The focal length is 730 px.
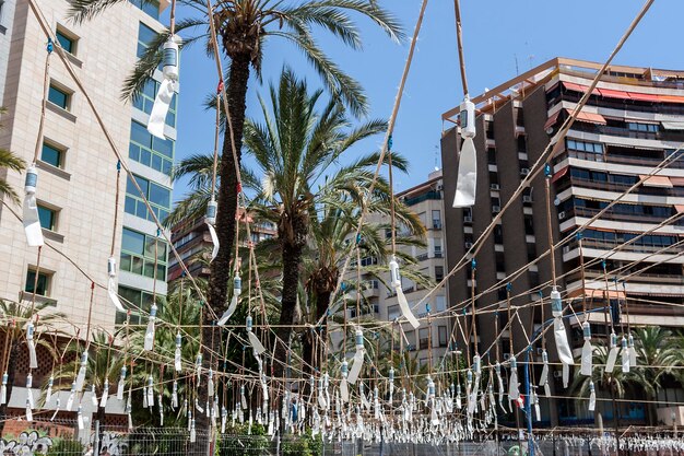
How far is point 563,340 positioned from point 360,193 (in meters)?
12.9

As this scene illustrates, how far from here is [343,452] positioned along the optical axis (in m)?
22.2

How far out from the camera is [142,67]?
583 inches

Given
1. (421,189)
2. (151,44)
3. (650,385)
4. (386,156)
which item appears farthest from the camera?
(421,189)

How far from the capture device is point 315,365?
16500 millimetres

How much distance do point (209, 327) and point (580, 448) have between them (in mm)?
19593

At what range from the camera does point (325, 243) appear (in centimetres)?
2098

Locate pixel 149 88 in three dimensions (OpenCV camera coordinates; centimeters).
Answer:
(-846, -614, 3189)

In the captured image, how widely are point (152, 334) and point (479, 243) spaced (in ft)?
12.0

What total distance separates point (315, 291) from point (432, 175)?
4347cm

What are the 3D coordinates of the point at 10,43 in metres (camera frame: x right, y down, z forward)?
(-12.02, -6.69, 26.34)

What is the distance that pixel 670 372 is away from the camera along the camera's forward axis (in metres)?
39.6

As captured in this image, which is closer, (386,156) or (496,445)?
(386,156)

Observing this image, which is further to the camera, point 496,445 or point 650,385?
point 650,385

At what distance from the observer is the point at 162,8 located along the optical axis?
3462 centimetres

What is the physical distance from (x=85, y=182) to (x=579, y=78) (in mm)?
34553

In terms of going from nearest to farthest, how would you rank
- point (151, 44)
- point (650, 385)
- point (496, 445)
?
point (151, 44)
point (496, 445)
point (650, 385)

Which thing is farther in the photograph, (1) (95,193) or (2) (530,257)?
(2) (530,257)

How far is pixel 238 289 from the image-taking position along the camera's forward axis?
731cm

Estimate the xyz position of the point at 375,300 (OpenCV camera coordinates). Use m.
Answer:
(2.82, 6.10, 61.50)

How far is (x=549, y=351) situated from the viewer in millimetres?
46594

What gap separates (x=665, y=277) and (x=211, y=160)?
37476 millimetres

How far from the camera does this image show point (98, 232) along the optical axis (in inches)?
1111
